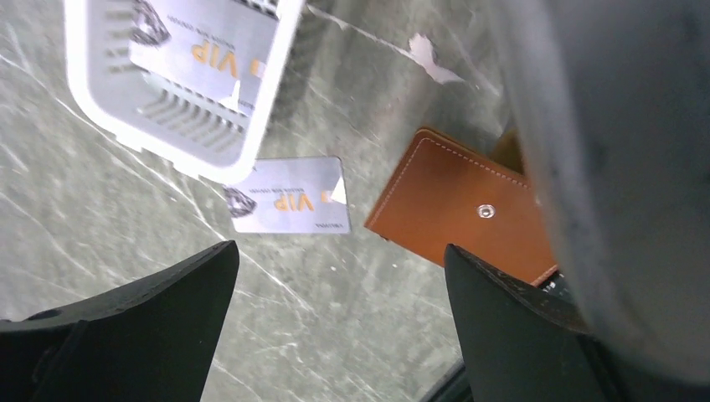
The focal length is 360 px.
Query: If the image is given a quarter turn counterclockwise, would the wallet at (457,200) end up above or below the grey-white card at (287,200)?
Result: Above.
Query: From the camera's view, which side of the grey-white card at (287,200) faces away from the wallet at (457,200), right or left, so a sideways reach there won't hit the wallet at (457,200)?
Result: Left.
